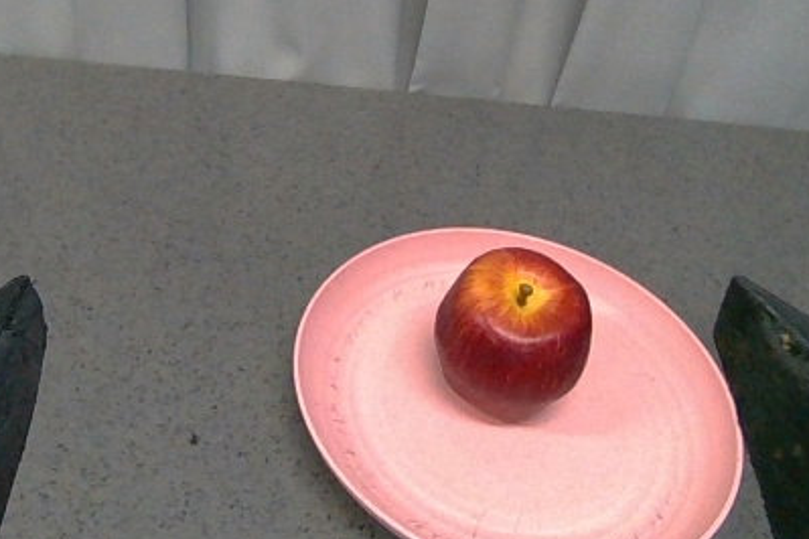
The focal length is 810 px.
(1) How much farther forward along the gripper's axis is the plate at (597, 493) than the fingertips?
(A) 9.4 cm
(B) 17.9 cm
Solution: B
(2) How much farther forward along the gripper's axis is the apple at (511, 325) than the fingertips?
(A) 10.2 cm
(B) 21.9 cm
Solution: B
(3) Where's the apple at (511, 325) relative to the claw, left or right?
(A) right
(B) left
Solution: A
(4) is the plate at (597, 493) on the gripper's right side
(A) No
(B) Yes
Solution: B
